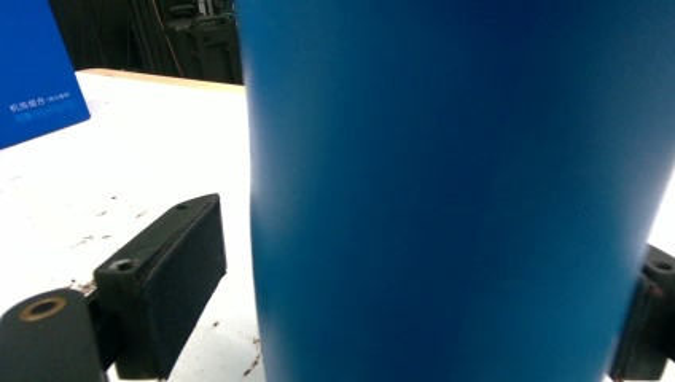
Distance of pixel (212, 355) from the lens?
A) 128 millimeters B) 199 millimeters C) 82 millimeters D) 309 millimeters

A) 128 millimeters

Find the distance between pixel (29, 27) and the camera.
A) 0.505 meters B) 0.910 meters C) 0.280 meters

C) 0.280 meters

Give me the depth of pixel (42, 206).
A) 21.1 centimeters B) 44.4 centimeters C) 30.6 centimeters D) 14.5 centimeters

A) 21.1 centimeters

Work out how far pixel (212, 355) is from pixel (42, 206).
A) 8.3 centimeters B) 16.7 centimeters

B) 16.7 centimeters

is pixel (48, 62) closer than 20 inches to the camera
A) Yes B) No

A) Yes

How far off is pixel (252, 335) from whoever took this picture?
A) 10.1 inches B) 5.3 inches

B) 5.3 inches

